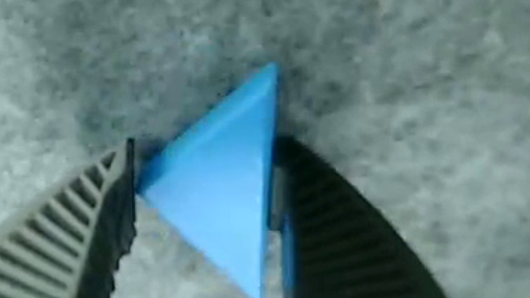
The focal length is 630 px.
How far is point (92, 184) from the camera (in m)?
0.107
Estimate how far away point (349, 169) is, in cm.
11.6
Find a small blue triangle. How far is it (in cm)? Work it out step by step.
Pixel: (205, 182)
Edges: (143, 174), (269, 182)
Apparent size = sqrt((269 - 143)^2 + (182 - 174)^2) = 126 px
Real size: about 2.3 cm
Distance from the camera = focal length * real size / apparent size = 630 * 2.3 / 126 = 11.5 cm
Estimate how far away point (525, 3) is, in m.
0.103
